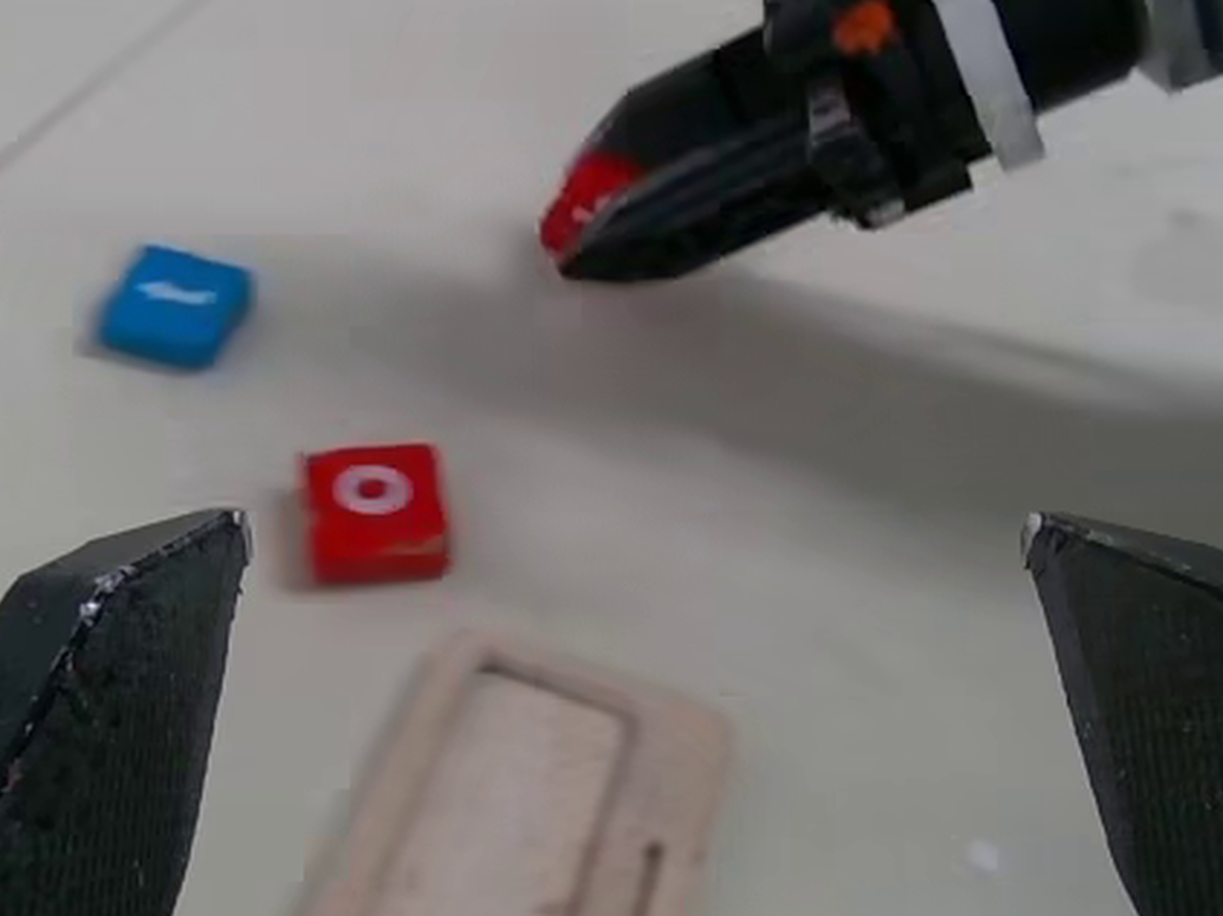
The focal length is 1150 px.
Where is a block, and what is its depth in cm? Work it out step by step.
Position in the image: (177, 304)
Edges: (114, 292), (239, 326)
Size in pixels = √((239 - 114)² + (326 - 292)²) = 130 px
True size ≈ 3.1 cm
Depth = focal length × true size / size in pixels = 1150 × 3.1 / 130 = 27.4 cm
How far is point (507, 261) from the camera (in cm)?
31.1
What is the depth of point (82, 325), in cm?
27.8
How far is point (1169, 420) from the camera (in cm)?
30.2
